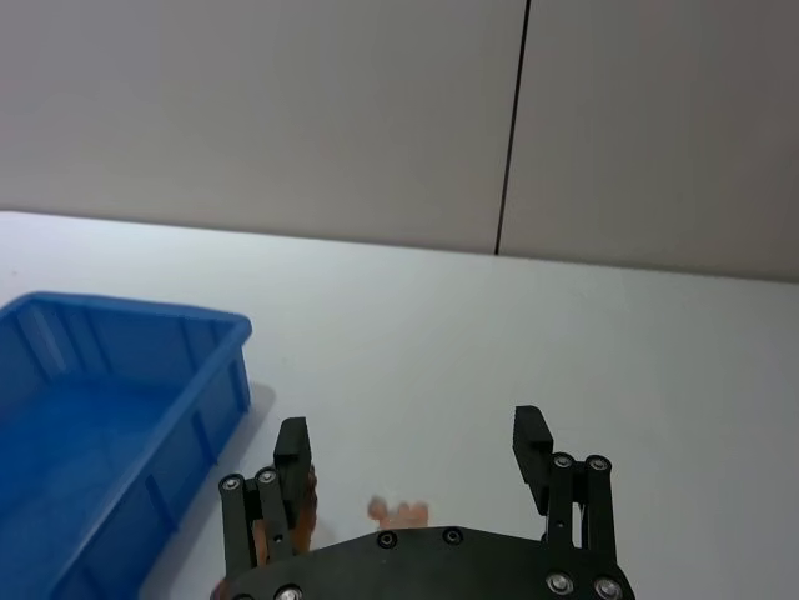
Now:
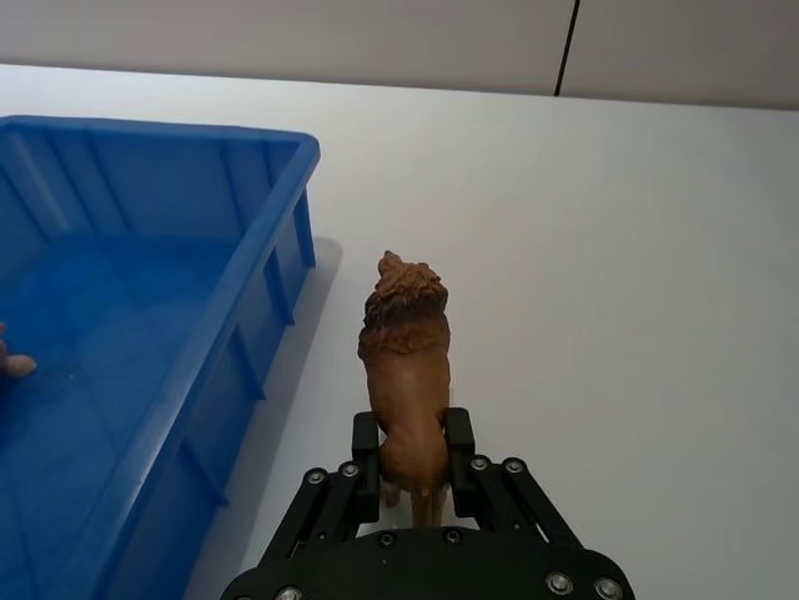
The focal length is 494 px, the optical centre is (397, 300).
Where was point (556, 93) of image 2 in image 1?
[495, 250]
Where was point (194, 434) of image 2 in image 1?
[100, 561]
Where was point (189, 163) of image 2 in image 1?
[156, 330]
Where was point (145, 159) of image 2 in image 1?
[125, 326]
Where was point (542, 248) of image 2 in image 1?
[439, 401]
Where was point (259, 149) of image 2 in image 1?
[207, 324]
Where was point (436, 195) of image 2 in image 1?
[365, 348]
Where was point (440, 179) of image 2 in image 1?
[372, 333]
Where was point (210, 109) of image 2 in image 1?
[202, 261]
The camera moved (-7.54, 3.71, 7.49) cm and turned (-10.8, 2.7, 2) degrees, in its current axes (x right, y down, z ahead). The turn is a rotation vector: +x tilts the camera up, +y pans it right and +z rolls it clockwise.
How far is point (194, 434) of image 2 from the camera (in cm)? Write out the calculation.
Same point in image 1: (100, 561)
Lens distortion: small
Without the rotation = (100, 561) rotated by (10.8, -2.7, -2) degrees = (100, 467)
Disparity in x = 100 - 194 = -94 px
Pixels from centre = 100 - 397 = -297 px
Depth = (focal length · move right - pixels from centre · move ahead) / disparity = (494 · (-7.54) - (-297) · 7.49) / (-94) = (-3724.76 - (-2224.53)) / (-94) = -1500.23 / (-94) = 16.0 cm
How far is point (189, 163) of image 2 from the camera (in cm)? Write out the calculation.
Same point in image 1: (156, 330)
Lens distortion: small
Without the rotation = (156, 330) rotated by (10.8, -2.7, -2) degrees = (125, 245)
Disparity in y = 245 - 163 = 82 px
Pixels from centre = 245 - 300 = -55 px
Depth = (focal length · move down - pixels from centre · move ahead) / disparity = (494 · 3.71 - (-55) · 7.49) / 82 = (1832.74 - (-411.95)) / 82 = 2244.69 / 82 = 27.4 cm
